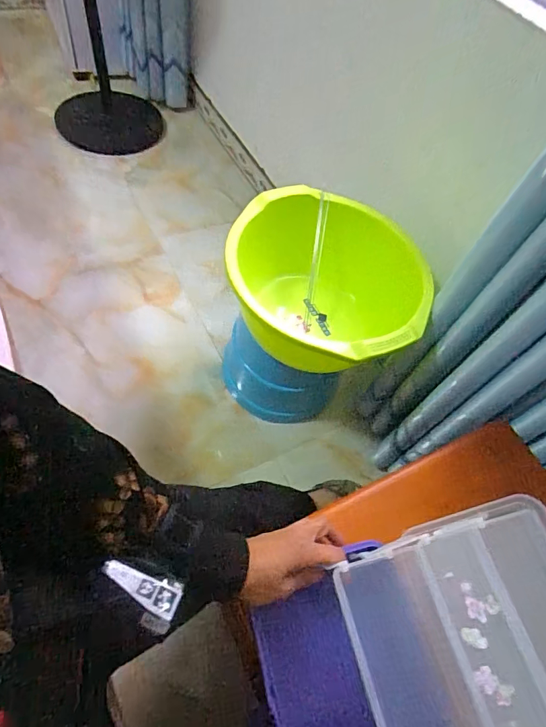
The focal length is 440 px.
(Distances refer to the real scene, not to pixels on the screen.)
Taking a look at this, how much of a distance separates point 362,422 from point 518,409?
41.6 centimetres

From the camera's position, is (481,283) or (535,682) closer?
(535,682)

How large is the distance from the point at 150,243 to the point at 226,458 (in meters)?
0.731

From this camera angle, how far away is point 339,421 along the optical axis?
1090 millimetres

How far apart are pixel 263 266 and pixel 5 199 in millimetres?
1025

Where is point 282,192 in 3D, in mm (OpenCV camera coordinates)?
(18, -344, 883)

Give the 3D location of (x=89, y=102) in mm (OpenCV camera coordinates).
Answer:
(-697, -994, 1673)

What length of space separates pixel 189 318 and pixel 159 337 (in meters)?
0.103

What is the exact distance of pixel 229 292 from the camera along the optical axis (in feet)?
4.085

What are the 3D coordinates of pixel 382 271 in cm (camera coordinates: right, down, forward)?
(24.0, -20.2, 96.1)

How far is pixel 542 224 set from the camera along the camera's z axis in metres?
0.599

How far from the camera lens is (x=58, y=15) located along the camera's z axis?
1542 millimetres

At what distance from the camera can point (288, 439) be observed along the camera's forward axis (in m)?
1.071

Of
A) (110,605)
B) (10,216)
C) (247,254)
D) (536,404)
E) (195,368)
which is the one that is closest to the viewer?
(110,605)

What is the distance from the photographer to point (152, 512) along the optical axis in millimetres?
367

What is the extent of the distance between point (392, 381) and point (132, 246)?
34.86 inches

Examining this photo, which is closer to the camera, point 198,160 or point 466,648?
point 466,648

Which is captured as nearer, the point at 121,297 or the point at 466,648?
the point at 466,648

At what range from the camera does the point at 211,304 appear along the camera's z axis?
4.043 feet

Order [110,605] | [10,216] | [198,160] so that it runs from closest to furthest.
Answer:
[110,605] < [10,216] < [198,160]

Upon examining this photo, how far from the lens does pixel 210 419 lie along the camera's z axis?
1.083 metres

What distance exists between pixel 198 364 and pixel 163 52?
3.776ft

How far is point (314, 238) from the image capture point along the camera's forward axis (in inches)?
37.62
